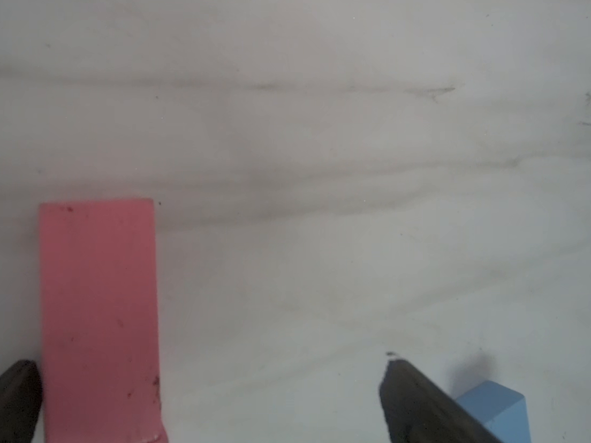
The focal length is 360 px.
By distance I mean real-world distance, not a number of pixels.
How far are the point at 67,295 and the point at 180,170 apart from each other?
0.05m

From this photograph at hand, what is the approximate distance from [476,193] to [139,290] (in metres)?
0.16

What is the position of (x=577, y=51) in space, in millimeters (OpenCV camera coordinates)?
(155, -93, 238)

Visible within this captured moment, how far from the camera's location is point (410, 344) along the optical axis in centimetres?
17.0

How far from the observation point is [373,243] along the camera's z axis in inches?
6.14

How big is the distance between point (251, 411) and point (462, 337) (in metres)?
0.11

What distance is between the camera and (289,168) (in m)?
0.13

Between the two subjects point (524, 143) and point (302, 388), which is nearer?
point (302, 388)

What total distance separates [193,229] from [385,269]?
8.3cm

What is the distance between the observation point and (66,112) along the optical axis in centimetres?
8.8

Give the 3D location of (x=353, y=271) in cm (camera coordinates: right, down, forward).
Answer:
(2.0, 1.7, 15.1)

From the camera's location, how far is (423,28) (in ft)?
0.55

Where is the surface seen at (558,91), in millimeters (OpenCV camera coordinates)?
(138, -68, 227)

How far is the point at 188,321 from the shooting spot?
0.373ft

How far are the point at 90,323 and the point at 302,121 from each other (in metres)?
0.09

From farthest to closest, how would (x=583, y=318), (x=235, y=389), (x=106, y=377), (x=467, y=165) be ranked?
(x=583, y=318) → (x=467, y=165) → (x=235, y=389) → (x=106, y=377)

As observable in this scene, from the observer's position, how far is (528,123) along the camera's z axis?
8.36 inches

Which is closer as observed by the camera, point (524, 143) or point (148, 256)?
point (148, 256)

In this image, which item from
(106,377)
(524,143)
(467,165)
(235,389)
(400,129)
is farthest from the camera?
(524,143)

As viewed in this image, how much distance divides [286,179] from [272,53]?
0.139ft

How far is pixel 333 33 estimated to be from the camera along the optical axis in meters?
0.14

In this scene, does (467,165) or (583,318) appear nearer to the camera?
(467,165)

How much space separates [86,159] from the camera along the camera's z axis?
92 mm
